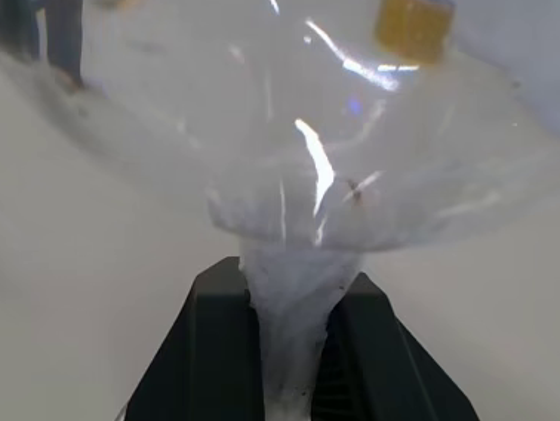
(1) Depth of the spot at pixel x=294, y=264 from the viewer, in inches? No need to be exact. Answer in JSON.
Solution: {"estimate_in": 3}
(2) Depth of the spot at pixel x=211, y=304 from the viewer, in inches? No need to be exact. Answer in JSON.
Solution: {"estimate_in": 3}
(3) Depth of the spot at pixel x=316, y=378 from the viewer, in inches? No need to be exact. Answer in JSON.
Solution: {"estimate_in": 3}
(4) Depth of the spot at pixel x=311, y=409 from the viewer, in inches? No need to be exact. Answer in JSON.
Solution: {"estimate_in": 3}
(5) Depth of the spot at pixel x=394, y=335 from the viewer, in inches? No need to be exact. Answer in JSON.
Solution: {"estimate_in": 3}
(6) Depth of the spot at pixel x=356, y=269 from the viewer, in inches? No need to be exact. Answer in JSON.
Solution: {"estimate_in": 3}
